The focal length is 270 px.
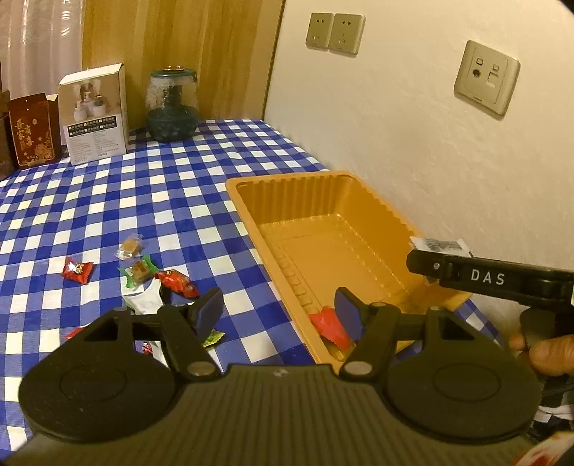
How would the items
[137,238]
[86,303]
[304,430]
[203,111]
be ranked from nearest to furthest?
[304,430] < [86,303] < [137,238] < [203,111]

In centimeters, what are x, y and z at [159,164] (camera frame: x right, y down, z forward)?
(-23.5, -12.1, 47.8)

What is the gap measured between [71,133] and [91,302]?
1.260 ft

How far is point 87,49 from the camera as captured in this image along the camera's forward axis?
39.0cm

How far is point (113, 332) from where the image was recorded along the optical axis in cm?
7.7

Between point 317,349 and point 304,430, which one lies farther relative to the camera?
point 317,349

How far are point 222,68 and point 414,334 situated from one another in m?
0.725

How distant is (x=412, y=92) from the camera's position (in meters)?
0.350

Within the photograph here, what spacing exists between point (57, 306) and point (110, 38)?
1.885 ft

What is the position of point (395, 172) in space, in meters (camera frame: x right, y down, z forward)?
(0.199, -0.092, 0.422)

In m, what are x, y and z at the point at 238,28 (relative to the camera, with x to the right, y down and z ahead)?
(-0.106, -0.513, 0.547)

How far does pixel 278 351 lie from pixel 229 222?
203 millimetres

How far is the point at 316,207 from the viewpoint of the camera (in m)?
0.415

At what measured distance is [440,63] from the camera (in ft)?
0.948

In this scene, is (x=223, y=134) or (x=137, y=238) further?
(x=223, y=134)

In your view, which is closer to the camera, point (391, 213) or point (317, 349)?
point (317, 349)

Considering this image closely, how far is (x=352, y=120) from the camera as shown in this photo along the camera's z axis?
481mm

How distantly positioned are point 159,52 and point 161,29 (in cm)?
6.0

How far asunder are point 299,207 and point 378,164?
0.177 m

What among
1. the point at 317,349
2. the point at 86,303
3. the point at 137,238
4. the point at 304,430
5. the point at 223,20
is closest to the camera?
the point at 304,430

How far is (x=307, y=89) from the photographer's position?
571mm

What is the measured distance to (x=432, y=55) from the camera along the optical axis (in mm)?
293

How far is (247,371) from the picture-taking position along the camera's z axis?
0.059 m
